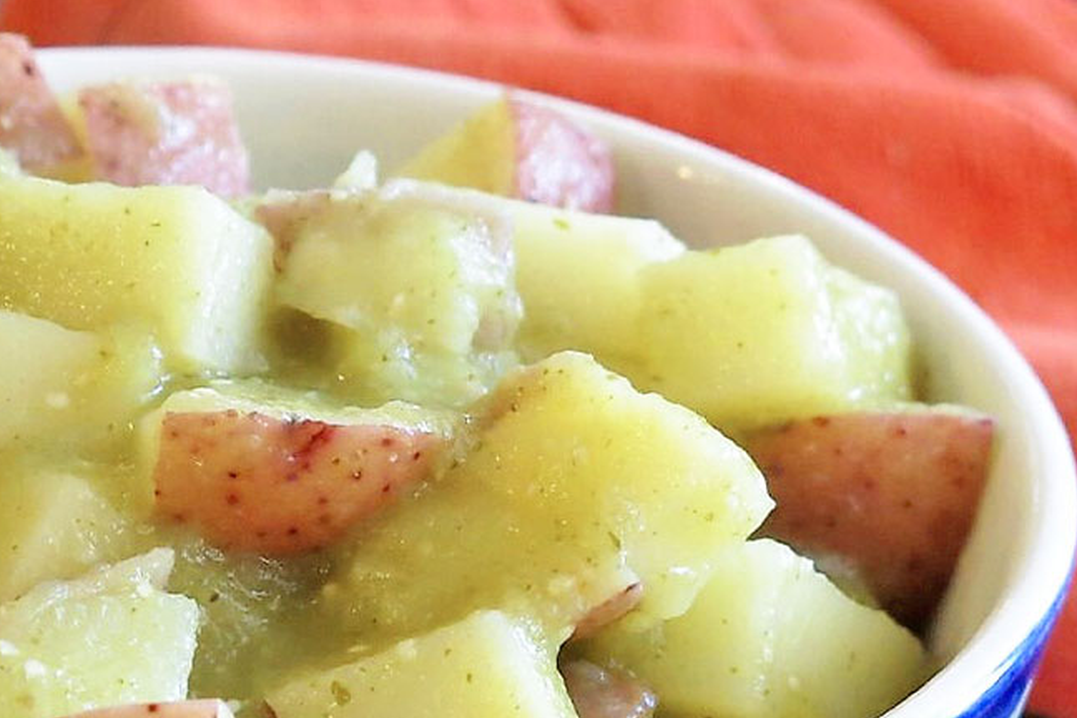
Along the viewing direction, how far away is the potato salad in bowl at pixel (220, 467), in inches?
10.5 in or so.
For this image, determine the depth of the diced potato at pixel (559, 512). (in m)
Around 0.266 m.
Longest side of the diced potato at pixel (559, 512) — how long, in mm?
close to 38 mm
